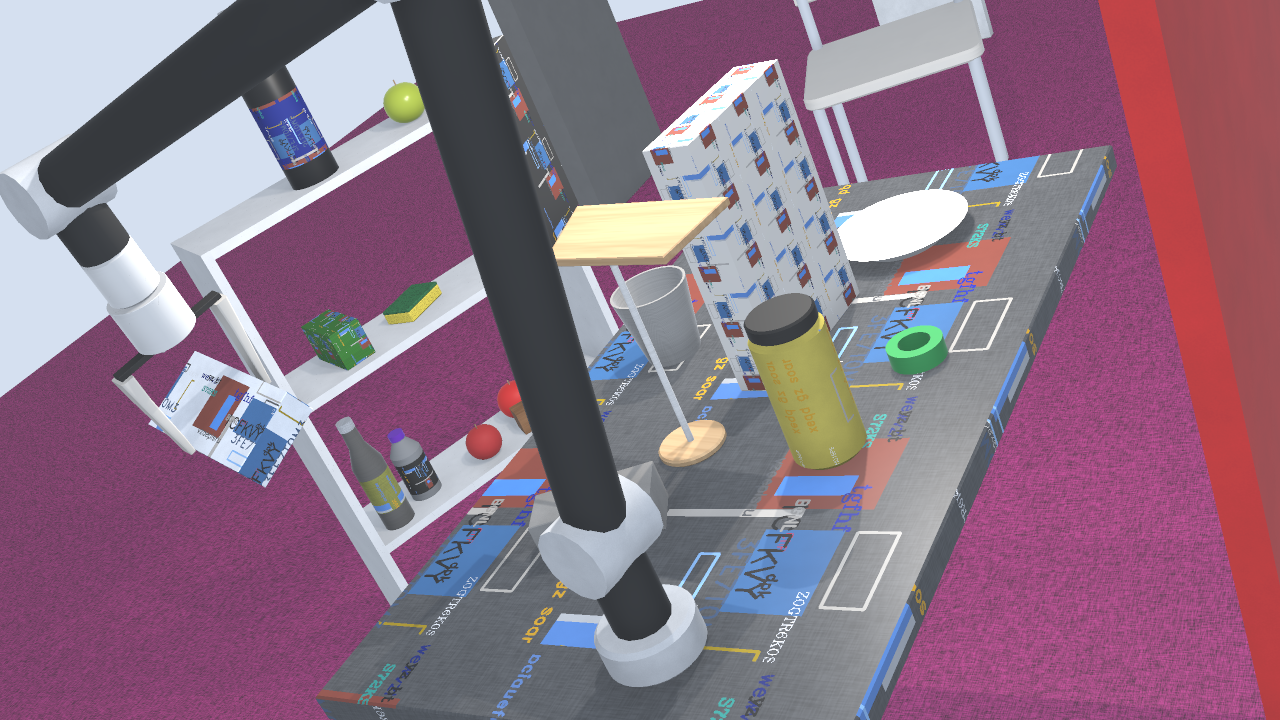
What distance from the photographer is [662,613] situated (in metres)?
1.021

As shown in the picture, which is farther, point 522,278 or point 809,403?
point 809,403

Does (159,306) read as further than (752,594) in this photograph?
Yes

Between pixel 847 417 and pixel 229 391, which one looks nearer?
pixel 847 417

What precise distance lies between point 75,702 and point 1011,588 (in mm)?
2137

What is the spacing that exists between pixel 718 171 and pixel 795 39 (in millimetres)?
4281

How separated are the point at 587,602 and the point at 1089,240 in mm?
2293

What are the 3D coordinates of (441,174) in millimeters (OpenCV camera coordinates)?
(-834, -779, 5629)

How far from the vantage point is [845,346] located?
1.349m

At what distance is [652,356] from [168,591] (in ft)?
8.233

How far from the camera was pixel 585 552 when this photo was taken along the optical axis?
95.9cm

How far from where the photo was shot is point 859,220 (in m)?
1.549

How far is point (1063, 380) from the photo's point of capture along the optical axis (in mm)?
2676

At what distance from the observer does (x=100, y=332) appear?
5.569m

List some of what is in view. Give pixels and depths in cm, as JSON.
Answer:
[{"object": "plate", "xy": [902, 225], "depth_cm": 152.4}]

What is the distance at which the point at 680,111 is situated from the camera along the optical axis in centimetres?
511.2

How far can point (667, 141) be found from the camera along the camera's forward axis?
1229mm

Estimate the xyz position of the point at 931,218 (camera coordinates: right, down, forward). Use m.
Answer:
(0.329, -0.160, 1.511)
